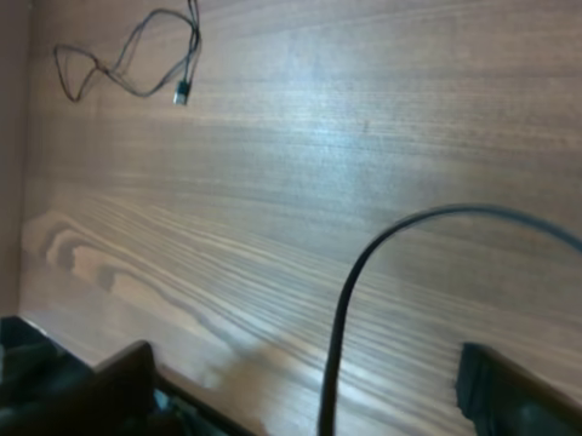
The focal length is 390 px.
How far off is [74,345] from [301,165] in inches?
22.12

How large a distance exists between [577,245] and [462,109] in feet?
0.443

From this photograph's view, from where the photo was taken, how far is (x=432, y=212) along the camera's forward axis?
0.331 m

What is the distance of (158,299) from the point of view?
1.832ft

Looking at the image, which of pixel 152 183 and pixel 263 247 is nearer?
pixel 263 247

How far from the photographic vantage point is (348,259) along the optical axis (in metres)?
0.381

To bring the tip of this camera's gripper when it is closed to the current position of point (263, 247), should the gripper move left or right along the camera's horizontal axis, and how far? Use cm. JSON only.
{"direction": "left", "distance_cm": 3.5}

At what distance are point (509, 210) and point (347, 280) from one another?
6.21 inches

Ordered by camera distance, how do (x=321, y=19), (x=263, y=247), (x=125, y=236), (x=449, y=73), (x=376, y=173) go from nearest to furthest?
(x=449, y=73) < (x=376, y=173) < (x=321, y=19) < (x=263, y=247) < (x=125, y=236)

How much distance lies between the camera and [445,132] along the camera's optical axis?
323 mm

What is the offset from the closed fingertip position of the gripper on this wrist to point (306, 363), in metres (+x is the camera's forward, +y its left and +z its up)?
(0.319, -0.011, -0.119)

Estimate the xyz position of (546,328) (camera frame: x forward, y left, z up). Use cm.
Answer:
(28.3, -19.2, -8.4)

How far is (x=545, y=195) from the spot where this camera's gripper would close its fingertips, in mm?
268

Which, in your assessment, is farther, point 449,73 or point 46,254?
point 46,254

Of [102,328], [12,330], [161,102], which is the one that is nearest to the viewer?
[161,102]

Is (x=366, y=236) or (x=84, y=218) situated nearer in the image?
(x=366, y=236)

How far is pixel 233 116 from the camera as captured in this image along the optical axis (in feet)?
1.525

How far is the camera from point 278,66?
1.396 ft

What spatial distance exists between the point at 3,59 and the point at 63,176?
9.97 inches

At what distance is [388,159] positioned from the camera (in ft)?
1.161

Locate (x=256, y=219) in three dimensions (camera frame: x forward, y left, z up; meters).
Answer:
(0.448, 0.038, -0.002)

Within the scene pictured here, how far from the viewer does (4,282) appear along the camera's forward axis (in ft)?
2.667

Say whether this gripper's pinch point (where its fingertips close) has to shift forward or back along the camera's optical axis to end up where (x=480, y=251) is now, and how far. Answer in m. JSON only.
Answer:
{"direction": "forward", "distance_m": 0.215}

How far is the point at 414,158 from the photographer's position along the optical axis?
0.340 m

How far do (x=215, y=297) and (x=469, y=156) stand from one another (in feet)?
1.091

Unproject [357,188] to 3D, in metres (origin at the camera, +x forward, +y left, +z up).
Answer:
(0.374, -0.064, 0.028)

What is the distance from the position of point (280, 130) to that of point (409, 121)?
0.143 m
